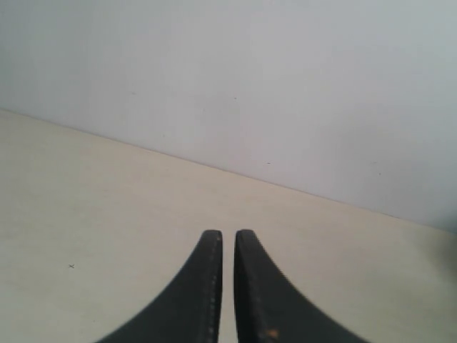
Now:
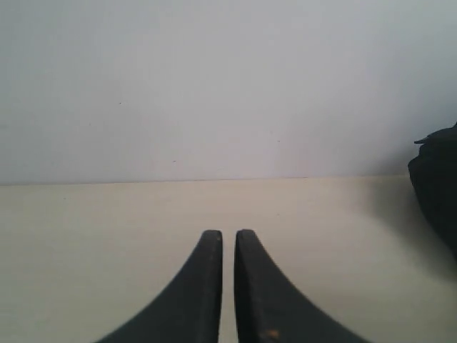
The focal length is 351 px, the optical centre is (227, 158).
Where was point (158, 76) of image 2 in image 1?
[279, 82]
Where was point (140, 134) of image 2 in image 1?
[245, 130]
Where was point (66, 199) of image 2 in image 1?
[167, 168]
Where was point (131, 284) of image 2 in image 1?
hidden
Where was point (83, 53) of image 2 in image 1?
[218, 47]
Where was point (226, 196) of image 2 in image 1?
[309, 211]
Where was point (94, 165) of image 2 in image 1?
[198, 145]
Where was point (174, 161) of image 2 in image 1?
[268, 163]
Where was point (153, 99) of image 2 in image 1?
[267, 102]
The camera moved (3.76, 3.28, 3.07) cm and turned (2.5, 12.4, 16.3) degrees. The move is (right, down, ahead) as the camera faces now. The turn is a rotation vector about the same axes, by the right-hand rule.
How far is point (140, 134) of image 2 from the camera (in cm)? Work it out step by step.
Match in image 1: (245, 130)
Lens distortion: small
Without the rotation = (245, 130) rotated by (-2.5, -12.4, -16.3) degrees = (163, 152)
Shift in x = 163 - 140 = 23 px
Pixels from centre = 163 - 227 = -64 px
Depth = (focal length × move right - pixels from centre × move ahead) / shift = (351 × 3.76 - (-64) × 3.07) / 23 = (1319.76 - (-196.48)) / 23 = 1516.24 / 23 = 65.9 cm
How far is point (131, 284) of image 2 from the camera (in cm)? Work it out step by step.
Match in image 1: hidden, so can't triangulate
Estimated depth ≈ 44.2 cm
